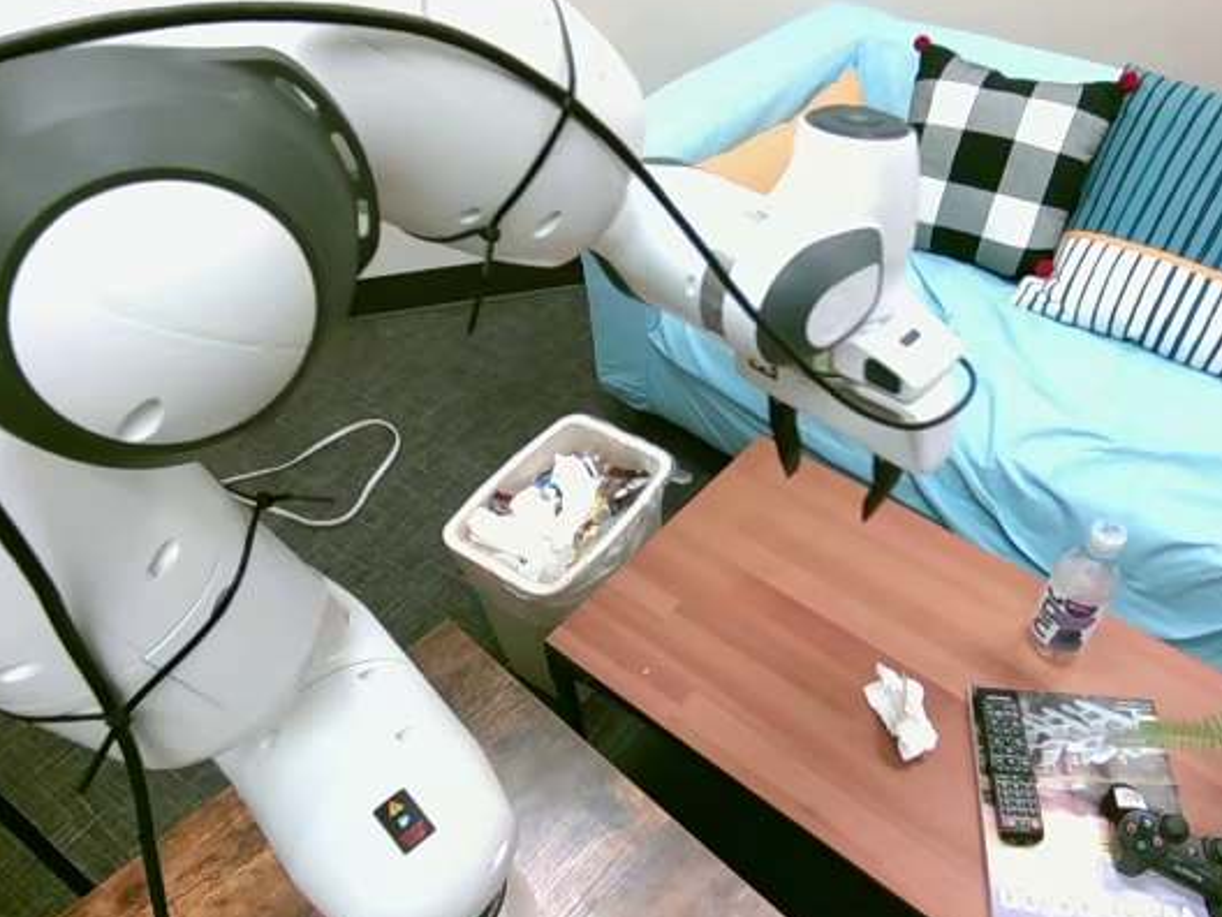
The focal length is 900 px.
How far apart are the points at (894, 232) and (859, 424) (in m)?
0.169
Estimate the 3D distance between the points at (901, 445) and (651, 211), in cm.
26.2
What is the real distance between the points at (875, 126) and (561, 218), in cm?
27.3
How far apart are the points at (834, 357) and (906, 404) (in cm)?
6.1
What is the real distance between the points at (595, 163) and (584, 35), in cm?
4.6
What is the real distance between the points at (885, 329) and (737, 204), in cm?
15.2
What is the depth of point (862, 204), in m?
0.556
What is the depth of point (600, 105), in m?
0.347
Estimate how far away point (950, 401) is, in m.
0.659
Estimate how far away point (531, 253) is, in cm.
38.7
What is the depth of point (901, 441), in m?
0.685
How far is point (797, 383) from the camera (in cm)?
73.7
